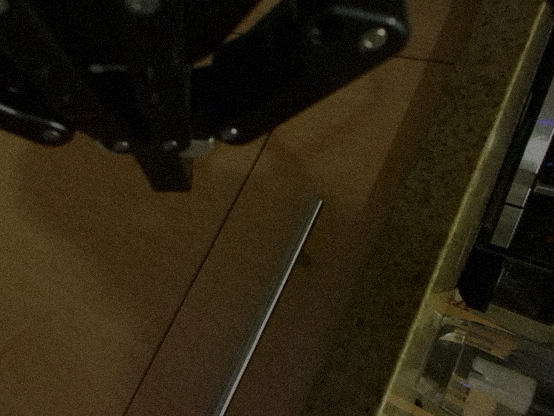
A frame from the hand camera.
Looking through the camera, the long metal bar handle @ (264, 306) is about 28.0 centimeters away.
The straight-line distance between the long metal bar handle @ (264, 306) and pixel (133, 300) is 13.5 centimeters.
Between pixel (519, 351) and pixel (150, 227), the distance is 57.2 centimeters.
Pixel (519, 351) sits 64.9 centimeters from the camera.
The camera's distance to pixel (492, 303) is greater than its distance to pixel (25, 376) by 49.5 centimeters.
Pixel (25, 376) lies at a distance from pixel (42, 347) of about 2.6 centimeters.
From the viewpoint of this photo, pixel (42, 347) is 36.2 centimeters away.
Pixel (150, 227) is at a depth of 37.7 centimeters.
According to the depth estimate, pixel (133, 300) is 35.2 centimeters from the camera.
